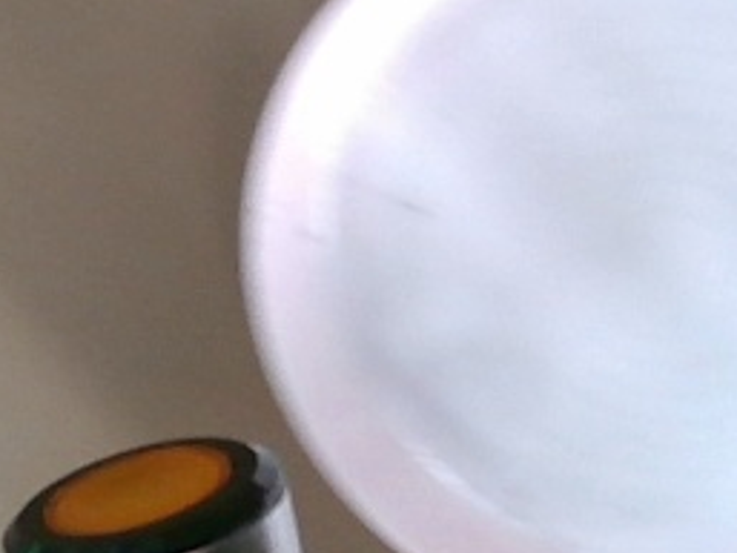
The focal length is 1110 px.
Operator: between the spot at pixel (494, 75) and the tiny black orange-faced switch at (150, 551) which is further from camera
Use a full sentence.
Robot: Of the spot at pixel (494, 75) and the tiny black orange-faced switch at (150, 551), the more remote from the camera is the spot at pixel (494, 75).
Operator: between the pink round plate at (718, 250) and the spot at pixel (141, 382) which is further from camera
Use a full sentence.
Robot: Of the pink round plate at (718, 250) and the spot at pixel (141, 382), the more remote from the camera is the spot at pixel (141, 382).
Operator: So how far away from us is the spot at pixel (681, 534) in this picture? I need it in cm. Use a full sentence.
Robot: Measured from the camera, the spot at pixel (681, 534) is 26.8 centimeters away.
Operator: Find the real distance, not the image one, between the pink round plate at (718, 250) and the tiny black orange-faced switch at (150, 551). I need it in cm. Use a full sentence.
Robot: The estimated distance from the tiny black orange-faced switch at (150, 551) to the pink round plate at (718, 250) is 15.4 centimeters.
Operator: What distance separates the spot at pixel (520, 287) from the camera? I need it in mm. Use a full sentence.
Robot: In camera coordinates, the spot at pixel (520, 287) has a depth of 258 millimeters.
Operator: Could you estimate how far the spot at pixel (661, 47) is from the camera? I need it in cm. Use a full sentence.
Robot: From the viewpoint of this photo, the spot at pixel (661, 47) is 22.7 centimeters away.
